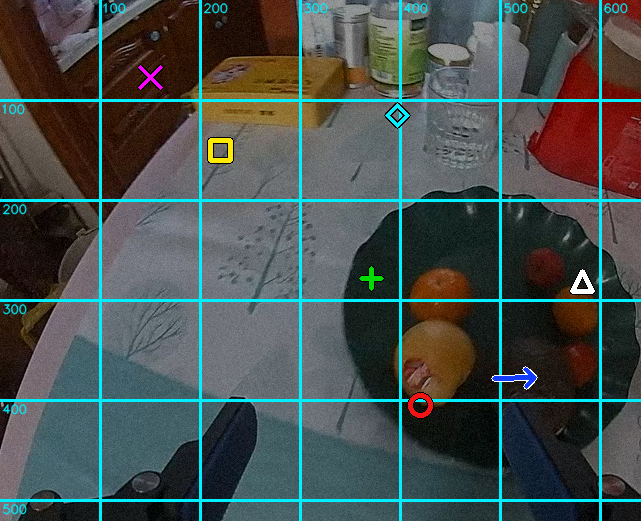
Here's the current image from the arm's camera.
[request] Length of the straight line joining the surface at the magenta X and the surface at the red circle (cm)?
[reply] 146.9
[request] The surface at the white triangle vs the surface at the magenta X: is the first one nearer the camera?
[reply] yes
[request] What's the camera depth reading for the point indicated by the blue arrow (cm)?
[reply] 20.4
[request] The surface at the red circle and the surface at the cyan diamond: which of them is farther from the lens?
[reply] surface at the cyan diamond
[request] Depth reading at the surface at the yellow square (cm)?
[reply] 45.9
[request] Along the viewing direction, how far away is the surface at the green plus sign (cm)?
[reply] 30.5
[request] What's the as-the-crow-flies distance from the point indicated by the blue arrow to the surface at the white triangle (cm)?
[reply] 13.7
